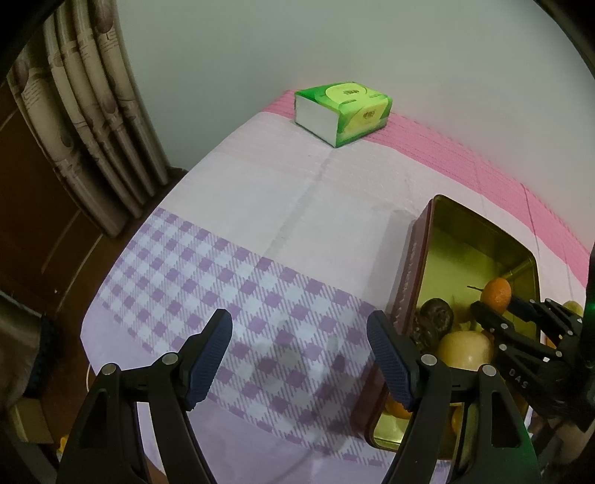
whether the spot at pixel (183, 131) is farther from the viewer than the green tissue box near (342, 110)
Yep
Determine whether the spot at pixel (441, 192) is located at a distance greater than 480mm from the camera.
Nope
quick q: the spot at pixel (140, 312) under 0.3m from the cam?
Yep
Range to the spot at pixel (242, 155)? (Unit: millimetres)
290mm
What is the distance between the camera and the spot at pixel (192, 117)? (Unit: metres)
0.605m
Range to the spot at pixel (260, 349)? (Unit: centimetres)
17.6cm
